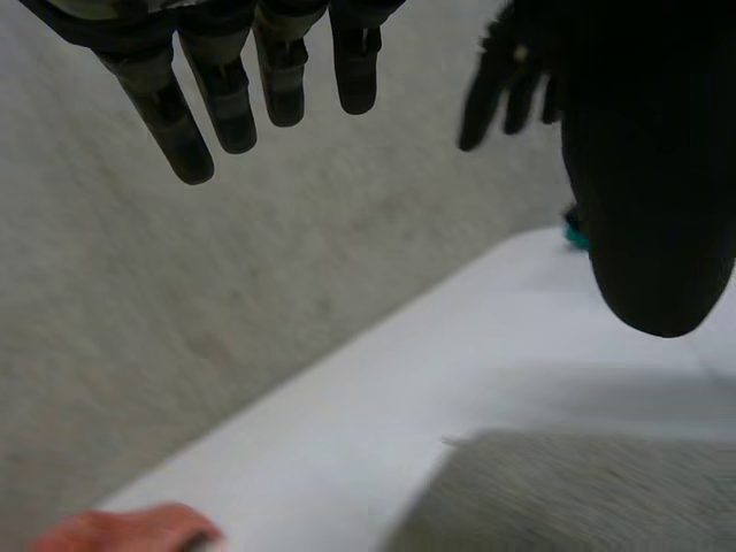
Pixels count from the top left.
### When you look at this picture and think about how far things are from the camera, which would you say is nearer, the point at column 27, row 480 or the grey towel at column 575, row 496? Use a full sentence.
Looking at the point at column 27, row 480 and the grey towel at column 575, row 496, the camera sits closer to the grey towel at column 575, row 496.

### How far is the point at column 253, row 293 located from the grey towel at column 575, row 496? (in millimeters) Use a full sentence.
Going straight from the point at column 253, row 293 to the grey towel at column 575, row 496 covers 507 mm.

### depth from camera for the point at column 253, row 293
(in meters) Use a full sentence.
Along the camera's viewing axis, the point at column 253, row 293 is 0.658 m out.

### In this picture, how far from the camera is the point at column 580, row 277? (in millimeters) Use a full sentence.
Measured from the camera, the point at column 580, row 277 is 542 mm away.

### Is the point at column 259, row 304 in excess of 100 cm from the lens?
no

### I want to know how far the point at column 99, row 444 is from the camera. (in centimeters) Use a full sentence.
Seen from the camera, the point at column 99, row 444 lies at a depth of 55.3 cm.

